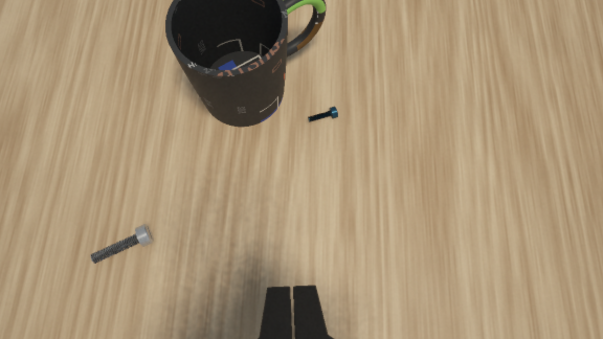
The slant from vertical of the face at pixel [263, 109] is 3 degrees.
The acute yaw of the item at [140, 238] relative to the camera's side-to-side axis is 26 degrees.
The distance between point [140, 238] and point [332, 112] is 17.2 centimetres.
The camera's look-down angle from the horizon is 74 degrees.
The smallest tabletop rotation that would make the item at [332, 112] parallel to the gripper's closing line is 14 degrees.
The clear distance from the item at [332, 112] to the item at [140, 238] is 14.6 centimetres.
